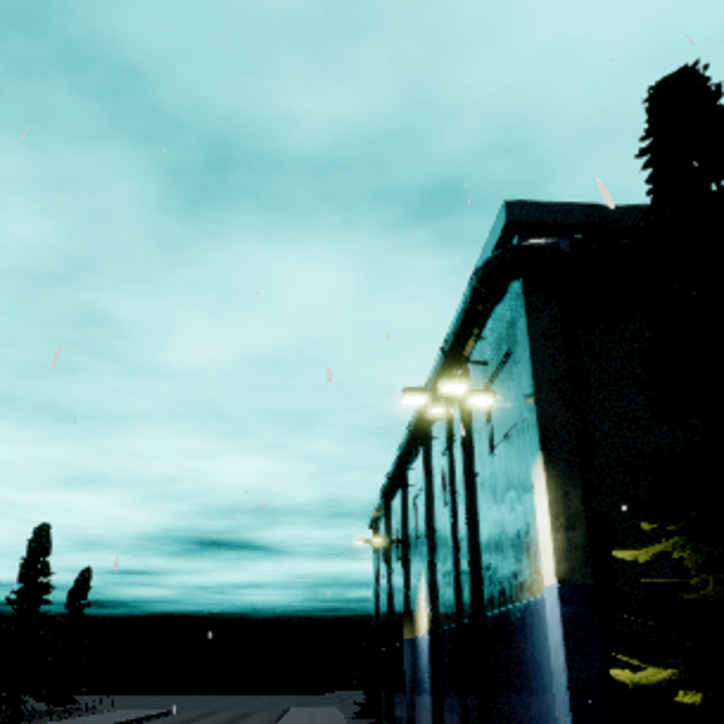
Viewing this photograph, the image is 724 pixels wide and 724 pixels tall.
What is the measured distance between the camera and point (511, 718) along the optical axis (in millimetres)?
24708

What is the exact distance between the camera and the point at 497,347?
1063 inches

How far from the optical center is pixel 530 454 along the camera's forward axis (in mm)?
21122

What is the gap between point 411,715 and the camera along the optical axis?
45.4 m

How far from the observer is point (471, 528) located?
29409 mm

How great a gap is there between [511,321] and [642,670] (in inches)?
491

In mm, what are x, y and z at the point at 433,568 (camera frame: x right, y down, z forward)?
(3555, 10077, 38621)

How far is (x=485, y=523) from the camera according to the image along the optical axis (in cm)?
2851

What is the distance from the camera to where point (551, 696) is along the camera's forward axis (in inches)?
818

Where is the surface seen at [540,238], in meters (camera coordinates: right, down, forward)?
(5.14, -3.61, 21.62)

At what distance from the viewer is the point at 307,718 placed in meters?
64.4

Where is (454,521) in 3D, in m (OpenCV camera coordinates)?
(2.30, 3.85, 19.11)

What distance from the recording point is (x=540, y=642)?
21.8 m
